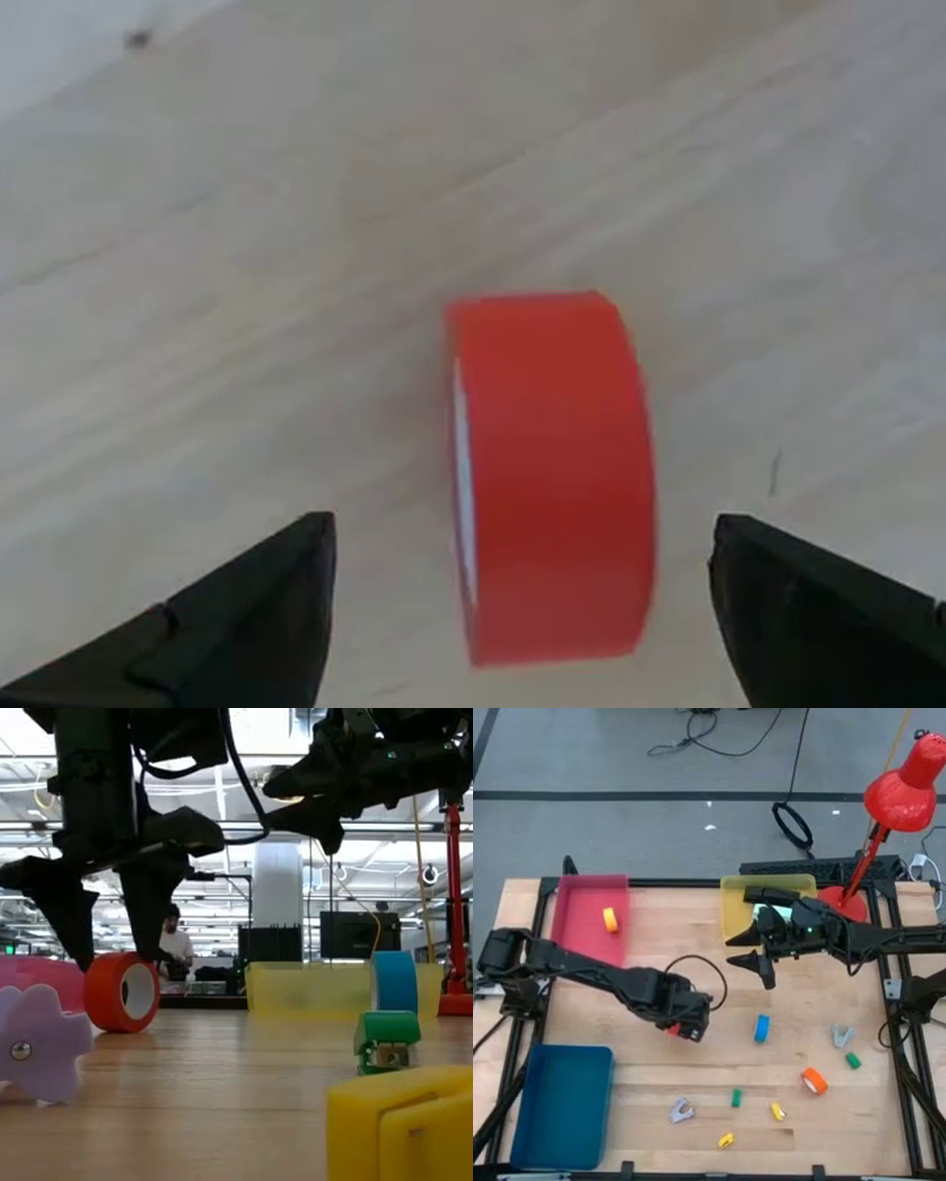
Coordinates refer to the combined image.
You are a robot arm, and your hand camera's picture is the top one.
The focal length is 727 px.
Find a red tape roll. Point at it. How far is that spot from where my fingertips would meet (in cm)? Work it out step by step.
Where the fingertips would meet: at (517, 537), depth ~ 11.0 cm
Red tape roll: at (551, 474), depth ~ 9.5 cm
Ahead = object depth - fingertip depth = 9.5 - 11.0 = -1.5 cm
Right of the fingertips ~ 0.3 cm
Down from the fingertips ~ -1.1 cm
Total distance = sqrt(ahead**2 + right**2 + down**2) = sqrt((-1.5)**2 + 0.3**2 + (-1.1)**2) = 1.9 cm
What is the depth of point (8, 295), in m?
0.136
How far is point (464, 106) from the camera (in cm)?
13.6
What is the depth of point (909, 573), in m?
0.168
